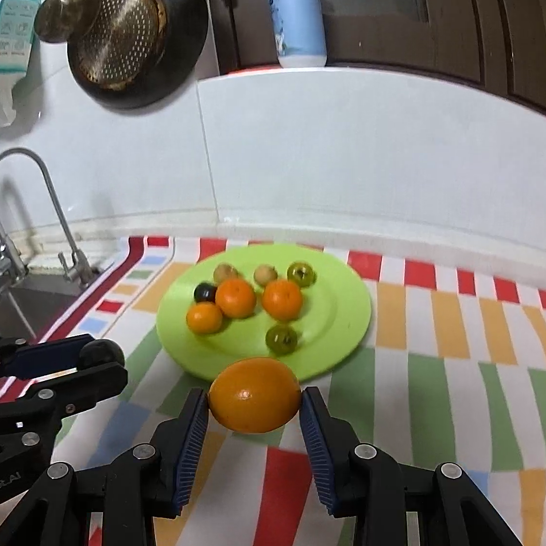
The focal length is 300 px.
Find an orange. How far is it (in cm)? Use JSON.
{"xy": [255, 394], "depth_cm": 10.6}
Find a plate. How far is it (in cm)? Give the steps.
Pixel: (334, 320)
Endpoints: (158, 312), (371, 312)
Apparent span = 371 - 158 = 213 px
True span ≈ 21.6 cm
Depth = focal length × true span / apparent span = 300 × 21.6 / 213 = 30.4 cm
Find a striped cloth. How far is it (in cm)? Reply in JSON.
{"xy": [473, 370], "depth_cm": 22.2}
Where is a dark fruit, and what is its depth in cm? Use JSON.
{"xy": [204, 291], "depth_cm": 31.0}
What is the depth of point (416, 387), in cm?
22.2
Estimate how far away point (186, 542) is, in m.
0.151
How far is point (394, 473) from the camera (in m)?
0.064
